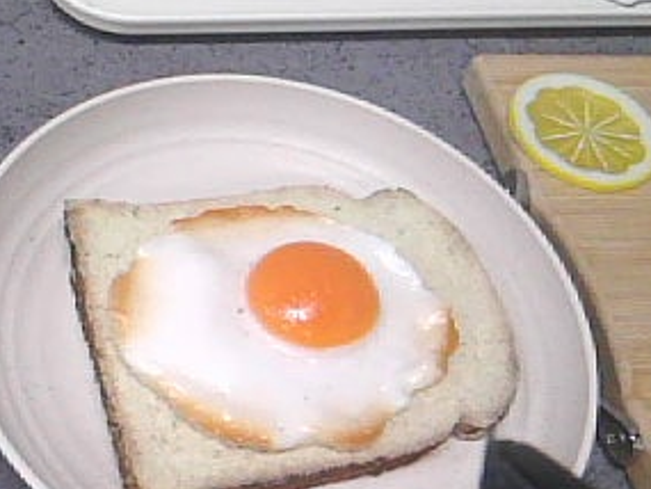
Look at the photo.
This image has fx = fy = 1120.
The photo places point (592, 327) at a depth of 39.3 cm.
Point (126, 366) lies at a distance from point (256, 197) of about 8.5 cm.
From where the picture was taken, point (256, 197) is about 37.8 cm away.
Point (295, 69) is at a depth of 45.5 cm.
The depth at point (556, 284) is 37.8 cm.
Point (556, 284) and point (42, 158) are 17.3 cm apart.
